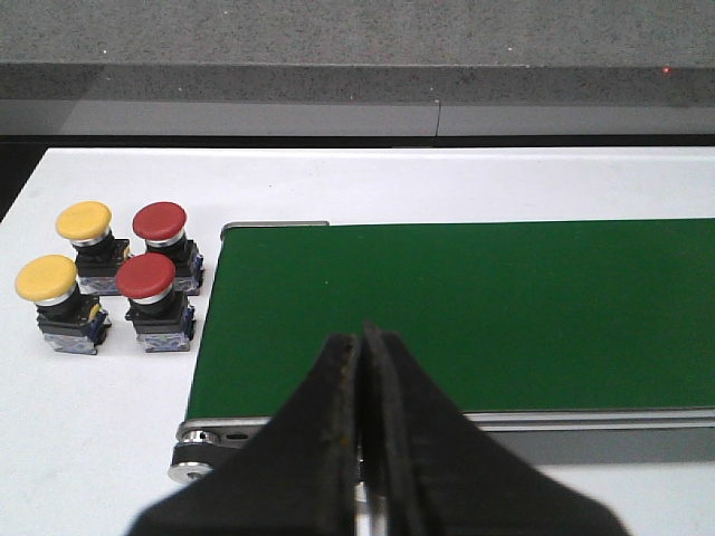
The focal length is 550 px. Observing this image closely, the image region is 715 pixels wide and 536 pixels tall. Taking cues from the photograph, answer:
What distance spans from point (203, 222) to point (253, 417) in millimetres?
249

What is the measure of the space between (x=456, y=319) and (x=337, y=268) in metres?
0.088

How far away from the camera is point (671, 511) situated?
0.330 meters

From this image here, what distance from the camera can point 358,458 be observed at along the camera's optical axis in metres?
0.102

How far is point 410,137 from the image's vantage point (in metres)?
0.582

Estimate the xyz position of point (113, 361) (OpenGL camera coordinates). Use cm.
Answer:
(-17.9, -8.6, -40.3)

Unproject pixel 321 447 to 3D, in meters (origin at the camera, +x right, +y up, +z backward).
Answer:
(-0.005, -0.027, -0.073)

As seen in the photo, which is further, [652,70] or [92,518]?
[652,70]

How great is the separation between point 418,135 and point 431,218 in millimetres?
117

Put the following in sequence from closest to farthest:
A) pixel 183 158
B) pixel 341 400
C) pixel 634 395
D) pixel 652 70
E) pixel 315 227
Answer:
pixel 341 400, pixel 634 395, pixel 315 227, pixel 652 70, pixel 183 158

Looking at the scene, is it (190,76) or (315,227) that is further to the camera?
(190,76)

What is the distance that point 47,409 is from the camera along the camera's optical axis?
37.7 cm

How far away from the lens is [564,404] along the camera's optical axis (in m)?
0.306

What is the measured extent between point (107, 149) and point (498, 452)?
1.955ft

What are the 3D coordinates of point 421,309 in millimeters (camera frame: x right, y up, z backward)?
(41, -43, -352)

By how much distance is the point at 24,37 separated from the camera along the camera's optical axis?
1.803 feet

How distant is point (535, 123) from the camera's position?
0.568 meters

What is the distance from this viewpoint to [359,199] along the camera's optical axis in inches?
20.70

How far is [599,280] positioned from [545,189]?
0.608ft

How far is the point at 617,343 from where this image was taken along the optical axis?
0.333m

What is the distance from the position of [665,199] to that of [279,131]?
38.4 centimetres

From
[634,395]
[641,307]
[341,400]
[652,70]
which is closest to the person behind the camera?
[341,400]

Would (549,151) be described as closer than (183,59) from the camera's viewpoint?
No
